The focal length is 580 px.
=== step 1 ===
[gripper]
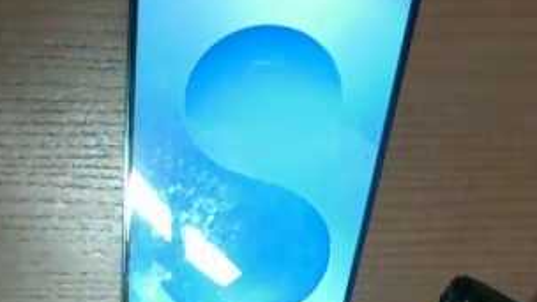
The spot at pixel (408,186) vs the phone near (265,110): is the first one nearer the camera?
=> no
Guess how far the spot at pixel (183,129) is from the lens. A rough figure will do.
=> 16 cm
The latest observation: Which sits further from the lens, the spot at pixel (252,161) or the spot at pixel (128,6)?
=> the spot at pixel (252,161)
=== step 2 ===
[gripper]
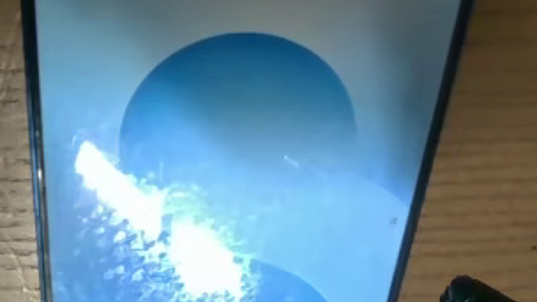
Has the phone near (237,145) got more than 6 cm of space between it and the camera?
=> yes
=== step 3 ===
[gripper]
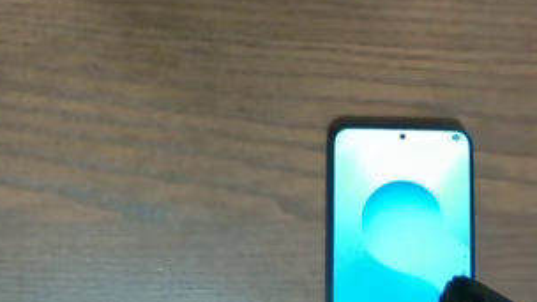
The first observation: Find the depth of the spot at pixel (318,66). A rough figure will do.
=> 16 cm
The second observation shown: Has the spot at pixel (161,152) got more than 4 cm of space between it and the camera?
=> yes
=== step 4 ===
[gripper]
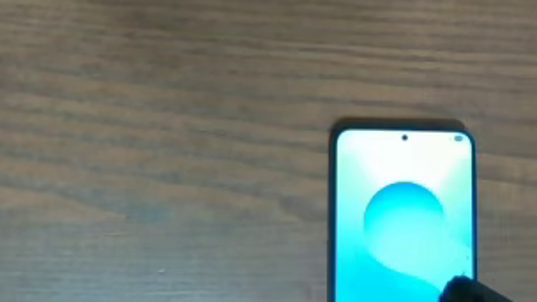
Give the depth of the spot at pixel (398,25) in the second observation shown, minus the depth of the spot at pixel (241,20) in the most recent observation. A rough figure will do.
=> -20 cm
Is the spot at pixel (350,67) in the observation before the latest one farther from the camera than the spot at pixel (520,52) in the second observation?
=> yes
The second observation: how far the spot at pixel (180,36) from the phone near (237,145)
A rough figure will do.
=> 2 cm
